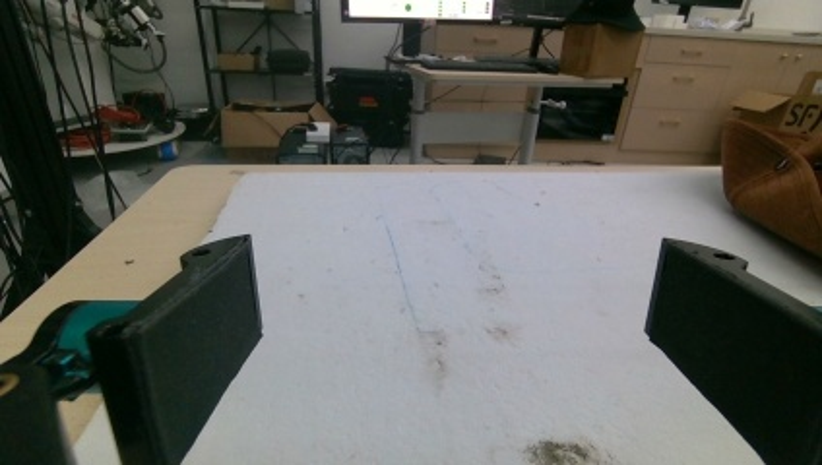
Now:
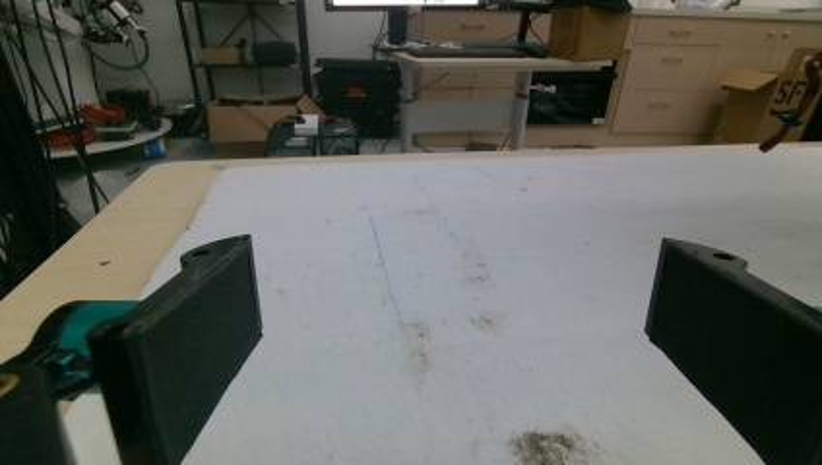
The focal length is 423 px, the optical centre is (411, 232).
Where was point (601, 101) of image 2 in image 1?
[611, 118]
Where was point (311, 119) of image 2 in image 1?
[323, 126]
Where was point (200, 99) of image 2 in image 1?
[214, 104]
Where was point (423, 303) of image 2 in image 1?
[440, 312]
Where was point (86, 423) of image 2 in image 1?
hidden
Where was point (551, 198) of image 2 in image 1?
[564, 213]
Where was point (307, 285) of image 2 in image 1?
[327, 291]
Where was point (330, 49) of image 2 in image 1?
[344, 59]
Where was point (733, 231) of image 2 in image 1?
[745, 252]
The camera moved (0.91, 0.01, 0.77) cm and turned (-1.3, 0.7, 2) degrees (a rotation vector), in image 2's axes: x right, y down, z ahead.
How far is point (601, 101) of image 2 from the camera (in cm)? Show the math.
In image 1: (611, 118)
Lens distortion: small
With the camera's turn undone = (611, 118) rotated by (1.3, -0.7, -2) degrees = (602, 101)
Parallax in x = 602 - 601 = 1 px, too small to triangulate
Estimated depth ≈ 272.5 cm
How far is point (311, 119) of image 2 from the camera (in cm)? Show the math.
In image 1: (323, 126)
Lens distortion: small
With the camera's turn undone = (323, 126) rotated by (1.3, -0.7, -2) degrees = (313, 119)
Parallax in x = 313 - 311 = 2 px, too small to triangulate
Estimated depth ≈ 175.6 cm
